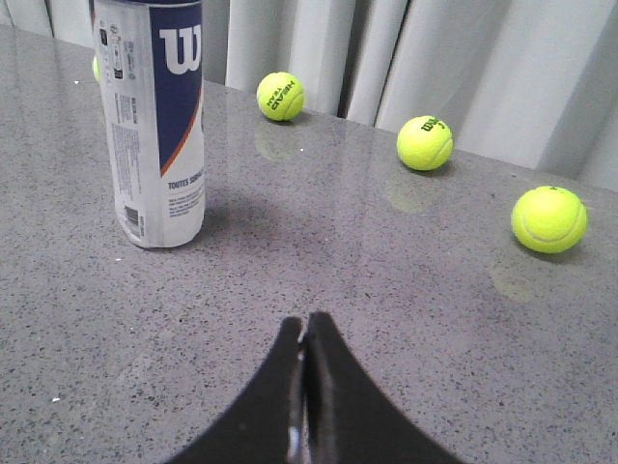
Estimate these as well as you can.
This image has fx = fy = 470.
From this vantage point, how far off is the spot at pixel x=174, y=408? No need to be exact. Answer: Around 29 cm.
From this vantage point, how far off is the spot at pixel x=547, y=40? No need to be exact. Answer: Around 58 cm.
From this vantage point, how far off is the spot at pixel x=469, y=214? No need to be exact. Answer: Around 53 cm.
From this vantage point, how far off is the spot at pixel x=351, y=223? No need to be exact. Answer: Around 48 cm.
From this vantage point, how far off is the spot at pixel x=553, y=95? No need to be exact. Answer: Around 60 cm.
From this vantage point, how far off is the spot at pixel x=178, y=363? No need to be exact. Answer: Around 32 cm.
